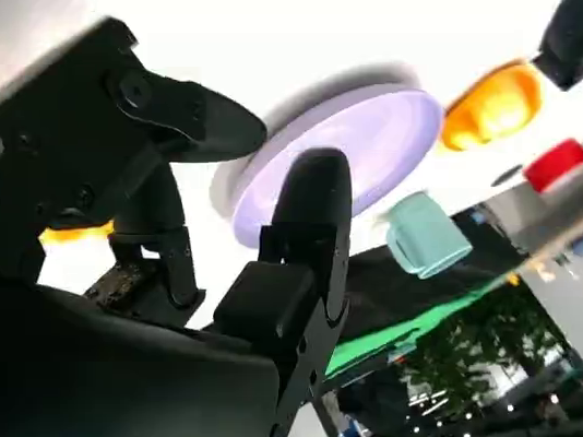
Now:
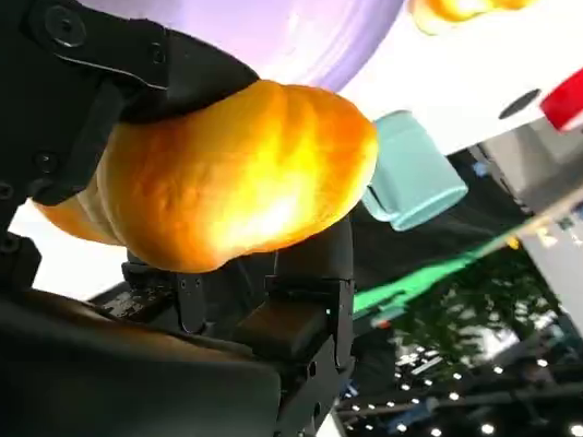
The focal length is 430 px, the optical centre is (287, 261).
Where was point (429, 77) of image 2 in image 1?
[440, 168]
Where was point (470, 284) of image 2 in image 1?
[476, 320]
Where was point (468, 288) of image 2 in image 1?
[475, 325]
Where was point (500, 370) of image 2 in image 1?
[512, 408]
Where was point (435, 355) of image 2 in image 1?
[444, 395]
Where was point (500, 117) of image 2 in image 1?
[493, 185]
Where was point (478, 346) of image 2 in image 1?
[488, 383]
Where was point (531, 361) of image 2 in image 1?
[542, 397]
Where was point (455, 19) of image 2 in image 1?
[461, 146]
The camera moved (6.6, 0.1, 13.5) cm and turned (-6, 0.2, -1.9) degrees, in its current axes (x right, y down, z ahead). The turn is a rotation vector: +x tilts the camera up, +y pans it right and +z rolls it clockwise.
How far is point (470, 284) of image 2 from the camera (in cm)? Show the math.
Match in image 1: (476, 320)
Lens distortion: small
Without the rotation = (476, 320) rotated by (6, -0.2, 1.9) degrees = (471, 281)
Disparity in y = 281 - 284 = -3 px, too small to triangulate
Depth: about 345.6 cm
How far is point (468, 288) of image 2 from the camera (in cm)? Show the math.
Match in image 1: (475, 325)
Lens distortion: small
Without the rotation = (475, 325) rotated by (6, -0.2, 1.9) degrees = (470, 286)
Disparity in x = 470 - 468 = 2 px, too small to triangulate
Depth: about 345.9 cm
